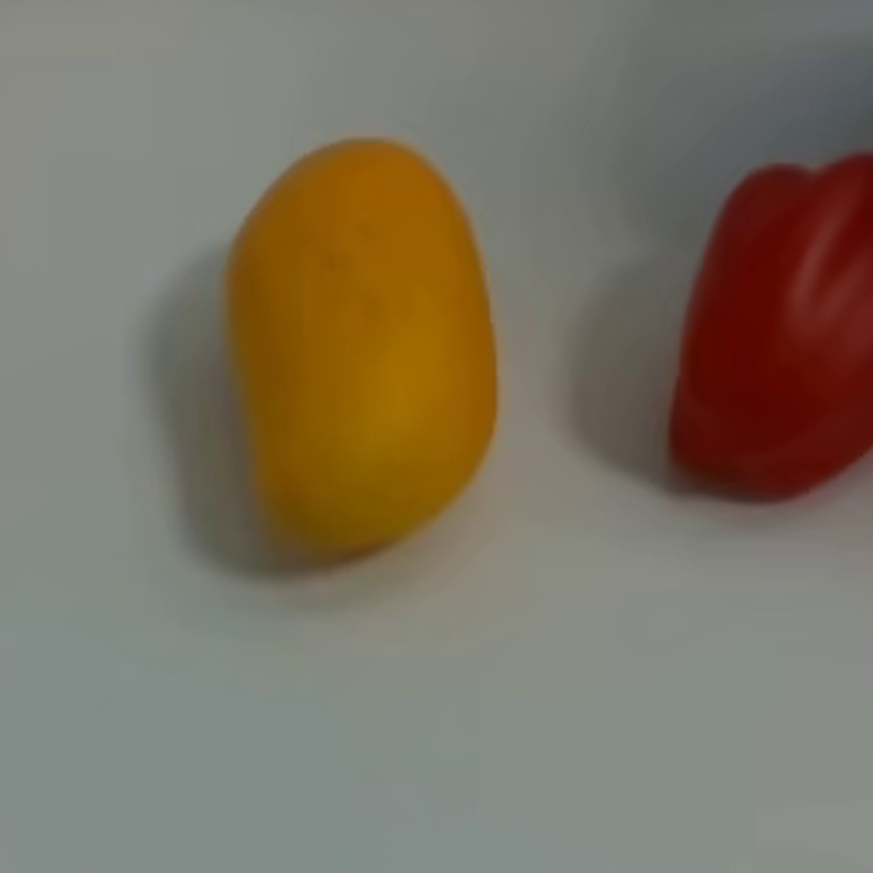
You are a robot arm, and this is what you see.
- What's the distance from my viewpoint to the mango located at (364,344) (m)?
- 0.395 meters
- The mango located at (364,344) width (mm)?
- 55 millimeters
